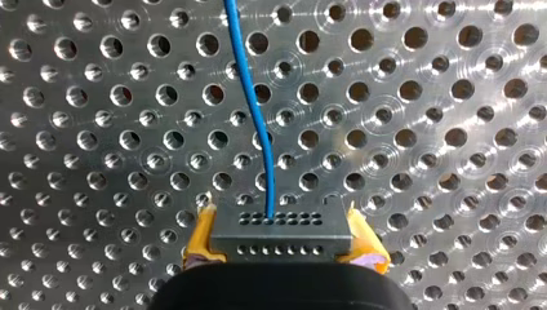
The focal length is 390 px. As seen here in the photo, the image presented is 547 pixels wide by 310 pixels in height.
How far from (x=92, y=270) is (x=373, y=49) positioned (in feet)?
0.581

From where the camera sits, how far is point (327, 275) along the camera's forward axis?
0.085 meters

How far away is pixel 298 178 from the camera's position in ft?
0.577

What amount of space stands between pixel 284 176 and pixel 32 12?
0.405ft

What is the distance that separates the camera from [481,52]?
0.149 metres

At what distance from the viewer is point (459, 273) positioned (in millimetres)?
190

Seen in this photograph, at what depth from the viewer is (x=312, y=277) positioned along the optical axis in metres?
0.085

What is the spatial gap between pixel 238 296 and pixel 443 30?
0.409ft

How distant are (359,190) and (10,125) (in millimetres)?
161

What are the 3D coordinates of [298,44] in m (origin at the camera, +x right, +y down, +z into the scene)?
(0.009, -0.048, 0.153)

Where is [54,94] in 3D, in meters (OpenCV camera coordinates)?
(-0.096, -0.031, 0.170)

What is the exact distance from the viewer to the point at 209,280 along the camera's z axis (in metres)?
0.085

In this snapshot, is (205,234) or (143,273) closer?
(205,234)

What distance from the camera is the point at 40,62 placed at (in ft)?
0.541

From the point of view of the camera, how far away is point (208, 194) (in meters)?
0.183

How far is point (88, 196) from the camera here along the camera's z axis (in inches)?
7.45

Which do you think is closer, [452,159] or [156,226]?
[452,159]

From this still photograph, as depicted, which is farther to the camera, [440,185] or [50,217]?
[50,217]

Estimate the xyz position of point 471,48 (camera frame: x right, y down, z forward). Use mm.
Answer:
(75, -45, 149)

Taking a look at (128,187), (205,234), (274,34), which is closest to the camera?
(205,234)

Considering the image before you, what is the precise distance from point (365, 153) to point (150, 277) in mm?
128

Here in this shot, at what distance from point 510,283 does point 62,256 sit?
0.740 feet

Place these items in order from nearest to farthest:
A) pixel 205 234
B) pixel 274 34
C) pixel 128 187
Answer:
pixel 205 234 → pixel 274 34 → pixel 128 187
